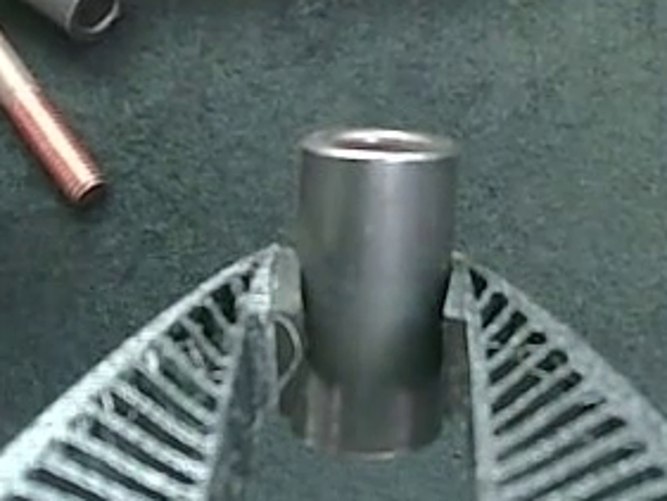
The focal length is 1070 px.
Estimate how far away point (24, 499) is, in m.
0.089
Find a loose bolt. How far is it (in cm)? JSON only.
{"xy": [3, 77], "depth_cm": 24.8}
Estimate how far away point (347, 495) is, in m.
0.218
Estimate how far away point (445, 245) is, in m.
0.126
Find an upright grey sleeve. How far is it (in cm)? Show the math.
Location: (376, 245)
Endpoints: (299, 287), (443, 295)
Apparent span = √((443 - 299)² + (295 - 287)²) = 144 px
True span ≈ 1.7 cm
Depth = focal length · true span / apparent span = 1070 · 1.7 / 144 = 12.6 cm
